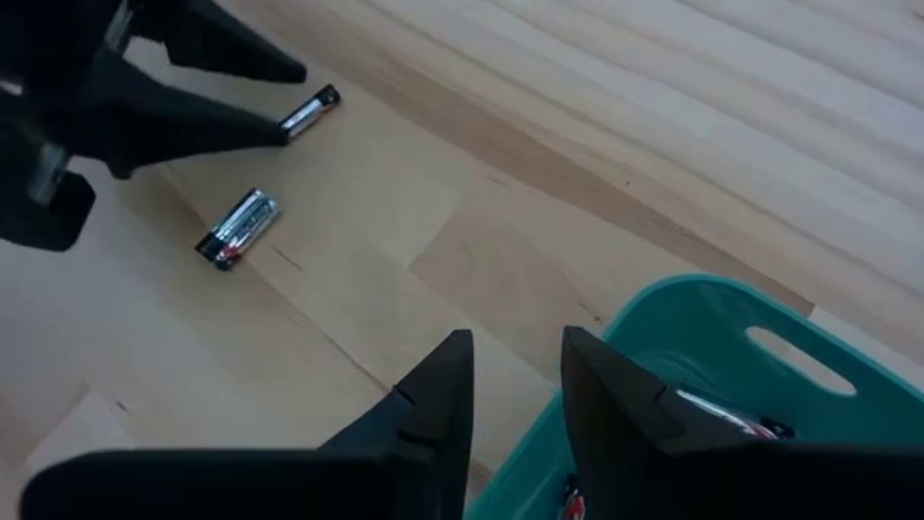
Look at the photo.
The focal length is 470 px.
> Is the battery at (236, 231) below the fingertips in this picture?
No.
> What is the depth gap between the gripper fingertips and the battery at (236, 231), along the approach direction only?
Estimated 131 millimeters.
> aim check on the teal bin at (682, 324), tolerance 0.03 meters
no
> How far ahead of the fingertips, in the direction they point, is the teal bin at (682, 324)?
Looks like 55 millimeters.
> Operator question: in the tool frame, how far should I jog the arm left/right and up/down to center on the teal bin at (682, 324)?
Move the gripper 68 millimeters to the right and 25 millimeters down.
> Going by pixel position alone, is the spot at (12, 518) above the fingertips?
No.
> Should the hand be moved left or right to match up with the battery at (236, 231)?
I'd say left.
